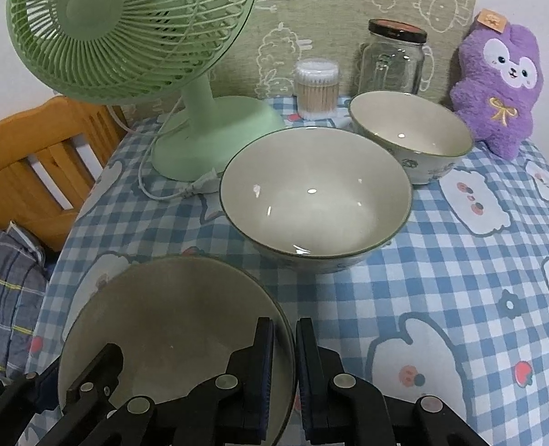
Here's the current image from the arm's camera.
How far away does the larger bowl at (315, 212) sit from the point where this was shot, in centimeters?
22.0 centimeters
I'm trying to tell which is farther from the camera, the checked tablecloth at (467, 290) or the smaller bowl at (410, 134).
The smaller bowl
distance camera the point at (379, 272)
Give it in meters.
0.210 meters
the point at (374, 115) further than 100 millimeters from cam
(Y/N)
Y
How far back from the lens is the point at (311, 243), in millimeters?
206 millimeters
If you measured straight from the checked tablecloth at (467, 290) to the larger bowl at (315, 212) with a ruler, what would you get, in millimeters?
146 millimeters
